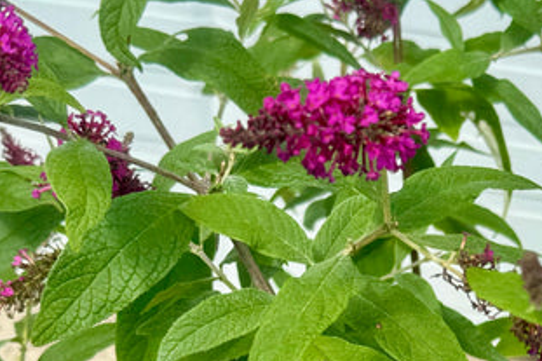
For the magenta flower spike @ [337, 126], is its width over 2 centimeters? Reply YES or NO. YES
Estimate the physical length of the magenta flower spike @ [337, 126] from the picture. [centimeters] 8.7 centimeters, roughly.
